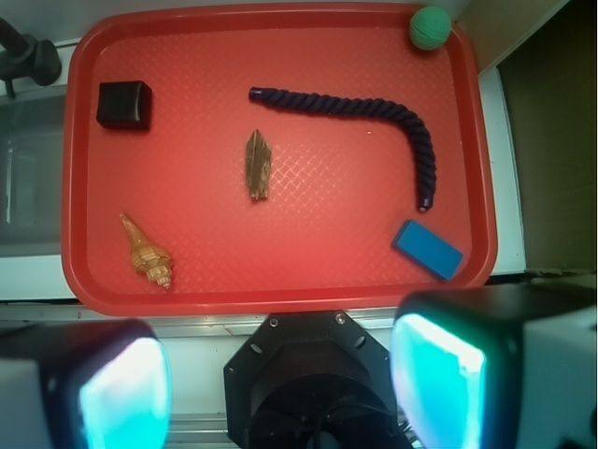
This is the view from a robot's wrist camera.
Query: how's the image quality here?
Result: Slightly soft, bright glare at the bottom
Query: How far is the wood chip seen at (259,166) from where the picture was taken in cm?
Result: about 28.2 cm
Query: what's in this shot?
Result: A top-down view of a workspace with a red tray holding a few small items, including a shell, a rope piece and some blocks, with gripper parts at the bottom.
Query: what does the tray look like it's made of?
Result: It looks like molded plastic.
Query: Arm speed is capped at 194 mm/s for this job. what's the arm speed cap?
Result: The arm speed cap is 194 mm/s.
